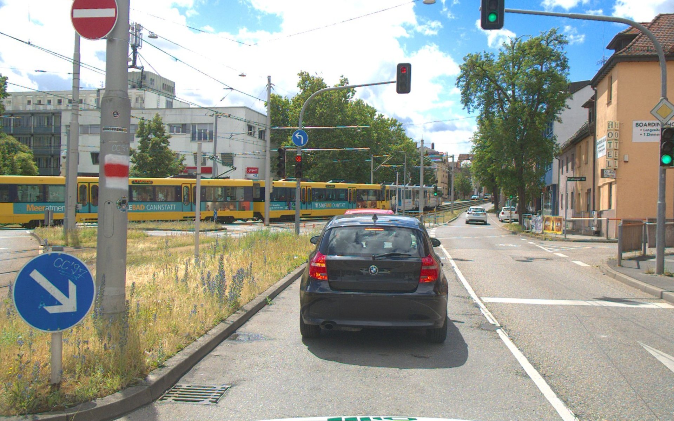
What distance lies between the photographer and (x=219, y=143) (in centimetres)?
7125

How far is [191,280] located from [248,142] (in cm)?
6271

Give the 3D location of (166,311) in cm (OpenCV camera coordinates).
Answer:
(-208, 118, 672)

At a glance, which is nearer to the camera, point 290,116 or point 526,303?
point 526,303

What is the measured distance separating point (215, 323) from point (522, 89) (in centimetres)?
3310

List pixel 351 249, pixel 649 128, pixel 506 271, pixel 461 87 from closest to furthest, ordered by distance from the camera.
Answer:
pixel 351 249, pixel 506 271, pixel 649 128, pixel 461 87

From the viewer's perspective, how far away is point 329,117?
76.3 metres

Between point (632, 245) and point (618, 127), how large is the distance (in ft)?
41.6

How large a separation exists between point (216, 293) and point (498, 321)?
3941 millimetres

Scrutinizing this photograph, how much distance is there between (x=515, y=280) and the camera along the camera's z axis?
12.3 metres

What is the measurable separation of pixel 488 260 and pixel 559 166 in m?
32.9

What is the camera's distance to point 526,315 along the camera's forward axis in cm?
830

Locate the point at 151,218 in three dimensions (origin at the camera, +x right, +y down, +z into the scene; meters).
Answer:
(-14.15, 0.82, 42.02)

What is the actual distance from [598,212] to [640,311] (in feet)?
79.4

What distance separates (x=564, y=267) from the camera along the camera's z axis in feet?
49.1

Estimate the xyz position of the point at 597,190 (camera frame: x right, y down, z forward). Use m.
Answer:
(14.51, -0.92, 32.23)

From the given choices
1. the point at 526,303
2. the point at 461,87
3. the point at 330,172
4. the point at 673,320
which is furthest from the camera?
the point at 330,172

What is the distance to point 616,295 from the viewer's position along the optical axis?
1032 cm

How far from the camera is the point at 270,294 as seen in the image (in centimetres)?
936

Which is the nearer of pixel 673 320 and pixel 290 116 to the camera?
pixel 673 320

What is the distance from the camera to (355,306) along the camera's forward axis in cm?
613

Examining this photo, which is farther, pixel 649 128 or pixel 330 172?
pixel 330 172

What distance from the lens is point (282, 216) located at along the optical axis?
4884 cm
